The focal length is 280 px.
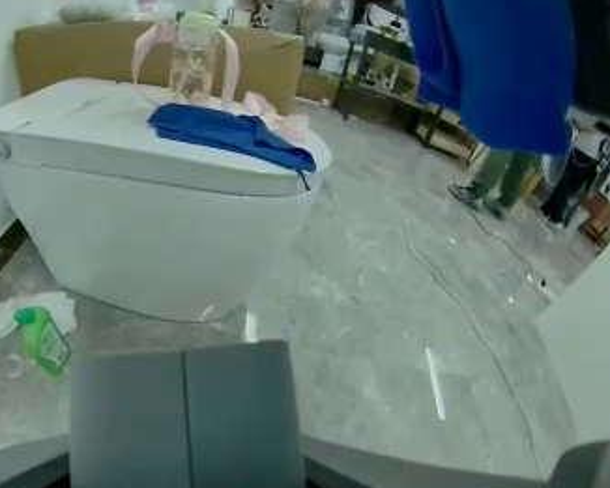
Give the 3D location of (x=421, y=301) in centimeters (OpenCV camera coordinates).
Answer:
(45.1, 20.6, 112.8)

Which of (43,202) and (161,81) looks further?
(161,81)

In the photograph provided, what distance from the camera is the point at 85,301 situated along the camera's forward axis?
59.9 centimetres

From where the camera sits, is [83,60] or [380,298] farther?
[380,298]

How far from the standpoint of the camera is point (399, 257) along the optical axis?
130.2 centimetres

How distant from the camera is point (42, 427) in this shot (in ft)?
1.11

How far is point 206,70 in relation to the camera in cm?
46.7

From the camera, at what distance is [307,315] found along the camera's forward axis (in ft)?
2.85

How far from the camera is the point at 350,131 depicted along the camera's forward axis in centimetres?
263.7

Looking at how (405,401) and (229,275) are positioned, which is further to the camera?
(405,401)

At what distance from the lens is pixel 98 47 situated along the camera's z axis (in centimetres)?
54.9

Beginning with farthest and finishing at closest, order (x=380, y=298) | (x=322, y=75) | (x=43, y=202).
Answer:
(x=322, y=75) → (x=380, y=298) → (x=43, y=202)

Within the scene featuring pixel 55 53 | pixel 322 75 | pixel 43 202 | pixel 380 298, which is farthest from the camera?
pixel 322 75

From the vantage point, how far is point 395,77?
122.44 inches

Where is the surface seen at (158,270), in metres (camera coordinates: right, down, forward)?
(-0.295, 0.049, 0.526)

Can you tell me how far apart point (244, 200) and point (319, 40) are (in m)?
3.86

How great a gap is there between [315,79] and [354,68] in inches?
18.78

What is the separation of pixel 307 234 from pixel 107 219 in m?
0.84

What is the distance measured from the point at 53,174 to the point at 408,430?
1013 millimetres

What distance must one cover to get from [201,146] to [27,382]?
2.155 feet

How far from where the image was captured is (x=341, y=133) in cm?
249.1

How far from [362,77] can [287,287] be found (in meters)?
3.02

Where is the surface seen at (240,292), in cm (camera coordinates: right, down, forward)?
(-14.7, 11.4, 65.8)
